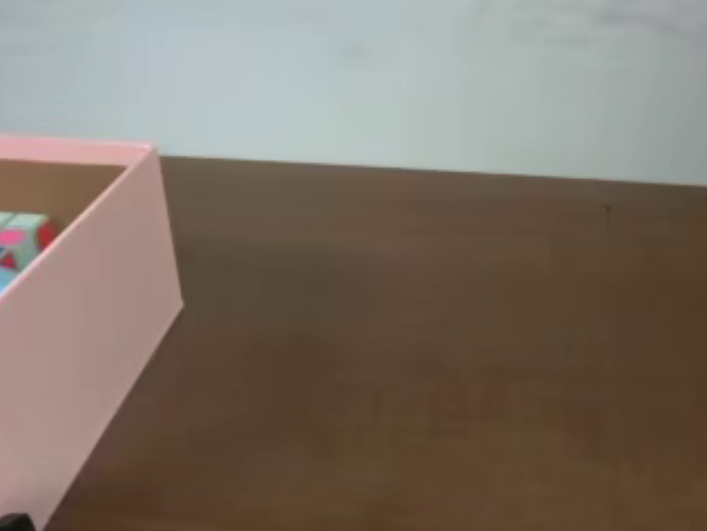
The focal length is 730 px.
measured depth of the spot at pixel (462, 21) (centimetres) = 55.7
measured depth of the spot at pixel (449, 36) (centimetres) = 56.4
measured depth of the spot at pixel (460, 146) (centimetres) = 60.8
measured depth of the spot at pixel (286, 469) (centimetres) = 32.9
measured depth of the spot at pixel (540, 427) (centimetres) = 35.0
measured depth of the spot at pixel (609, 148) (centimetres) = 59.2
